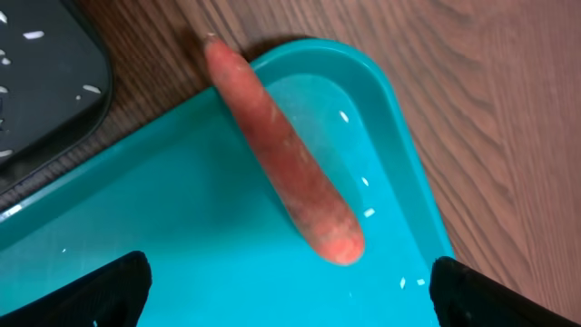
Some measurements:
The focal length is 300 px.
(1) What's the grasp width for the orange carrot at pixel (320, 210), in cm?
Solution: ~2 centimeters
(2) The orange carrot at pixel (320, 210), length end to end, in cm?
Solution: ~13 centimeters
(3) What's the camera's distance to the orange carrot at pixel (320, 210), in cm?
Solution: ~14 centimeters
